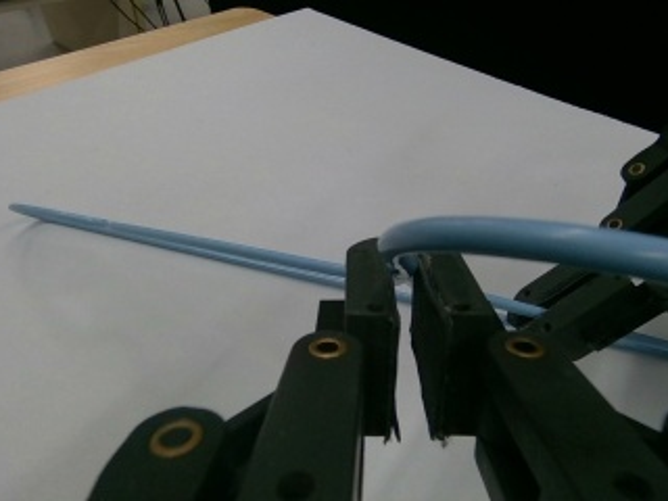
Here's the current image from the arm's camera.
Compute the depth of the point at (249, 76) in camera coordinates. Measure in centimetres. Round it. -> 40
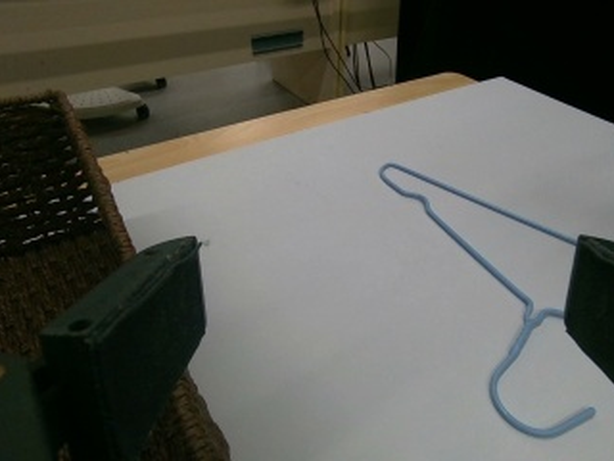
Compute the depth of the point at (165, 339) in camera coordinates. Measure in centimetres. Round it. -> 8
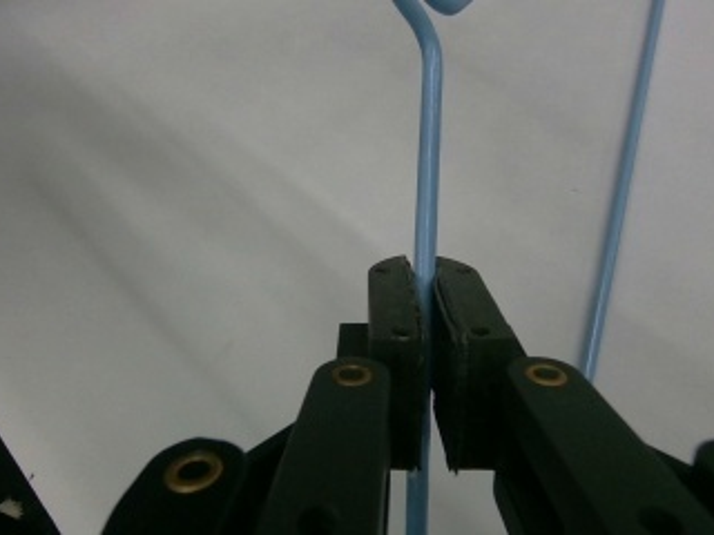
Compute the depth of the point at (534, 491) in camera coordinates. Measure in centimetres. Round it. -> 6
